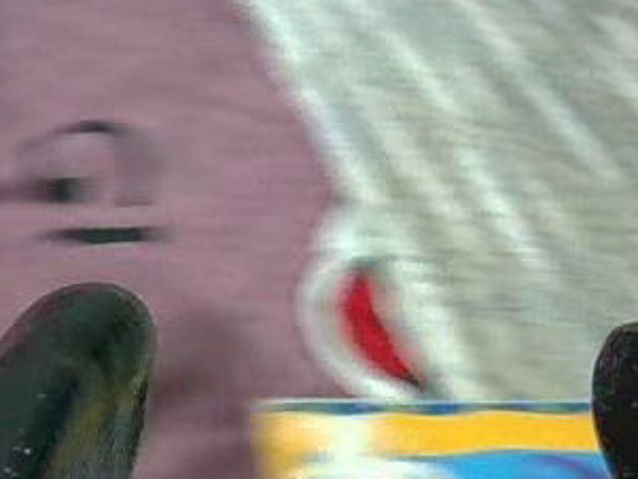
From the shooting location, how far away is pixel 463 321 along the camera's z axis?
1.166 feet

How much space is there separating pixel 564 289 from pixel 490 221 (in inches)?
2.01

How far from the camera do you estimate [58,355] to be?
7.9cm

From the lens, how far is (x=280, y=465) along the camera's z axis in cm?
24.4

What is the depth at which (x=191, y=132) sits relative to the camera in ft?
1.171

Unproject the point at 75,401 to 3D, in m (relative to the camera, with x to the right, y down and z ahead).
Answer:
(-0.021, 0.014, 0.073)

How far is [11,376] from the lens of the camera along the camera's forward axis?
75mm

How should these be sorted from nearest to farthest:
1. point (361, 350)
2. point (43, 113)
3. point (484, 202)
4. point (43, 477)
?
point (43, 477) → point (361, 350) → point (43, 113) → point (484, 202)

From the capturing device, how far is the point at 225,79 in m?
0.391

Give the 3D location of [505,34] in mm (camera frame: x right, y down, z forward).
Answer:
(127, -139, 596)

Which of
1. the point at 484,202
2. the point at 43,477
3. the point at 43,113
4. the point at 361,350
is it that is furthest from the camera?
the point at 484,202

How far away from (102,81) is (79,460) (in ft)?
1.058

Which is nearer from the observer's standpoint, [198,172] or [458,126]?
[198,172]

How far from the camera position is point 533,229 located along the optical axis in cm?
41.8

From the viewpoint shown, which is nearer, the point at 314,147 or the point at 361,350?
the point at 361,350

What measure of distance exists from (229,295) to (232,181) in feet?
0.207

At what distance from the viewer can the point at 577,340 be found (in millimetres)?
360

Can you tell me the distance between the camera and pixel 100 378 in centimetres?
8.2

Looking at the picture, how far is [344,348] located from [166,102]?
144mm

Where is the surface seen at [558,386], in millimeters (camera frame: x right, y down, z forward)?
(94, 58, 336)

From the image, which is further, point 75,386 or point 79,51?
point 79,51

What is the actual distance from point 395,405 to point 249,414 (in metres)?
0.054

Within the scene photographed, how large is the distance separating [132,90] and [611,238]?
23.9 cm
